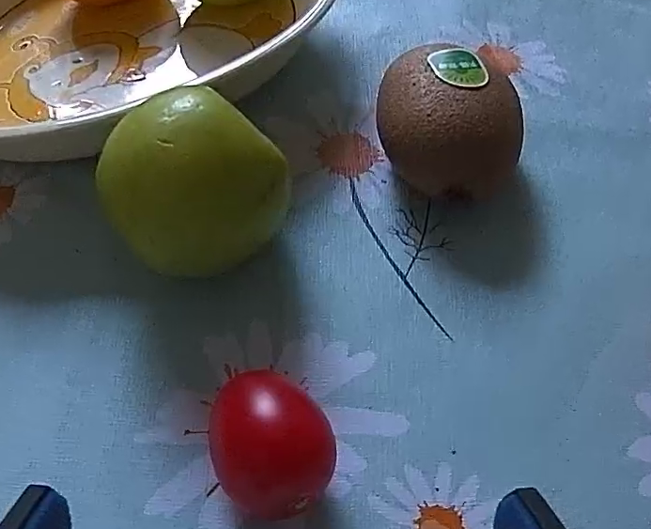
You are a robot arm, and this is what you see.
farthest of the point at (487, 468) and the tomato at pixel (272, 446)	the point at (487, 468)
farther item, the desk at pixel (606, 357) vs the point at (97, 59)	the point at (97, 59)
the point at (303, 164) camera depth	0.20 meters
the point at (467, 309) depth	0.17 meters
